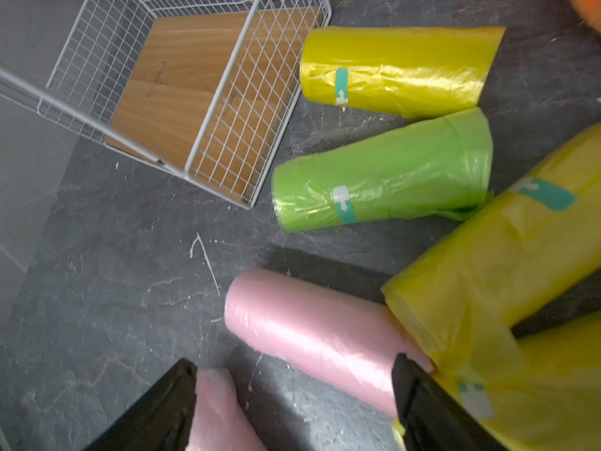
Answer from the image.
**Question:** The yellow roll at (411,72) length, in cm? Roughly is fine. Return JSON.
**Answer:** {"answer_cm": 12}

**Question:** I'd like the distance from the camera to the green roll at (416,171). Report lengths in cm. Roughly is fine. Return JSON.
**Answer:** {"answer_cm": 15}

